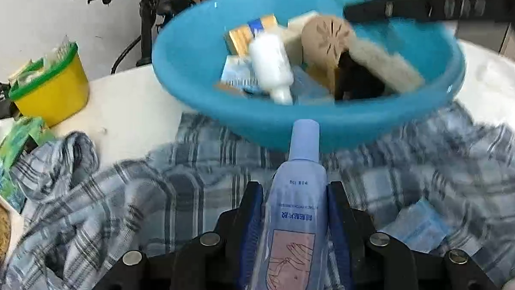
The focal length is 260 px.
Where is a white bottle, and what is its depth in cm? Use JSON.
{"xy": [272, 67], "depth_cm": 26.8}
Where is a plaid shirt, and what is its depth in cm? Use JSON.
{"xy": [498, 192], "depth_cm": 21.2}
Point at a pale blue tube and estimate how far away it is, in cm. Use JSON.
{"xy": [286, 287], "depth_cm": 9.3}
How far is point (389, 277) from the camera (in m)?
0.06
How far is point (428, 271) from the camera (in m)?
0.07
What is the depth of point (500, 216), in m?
0.19
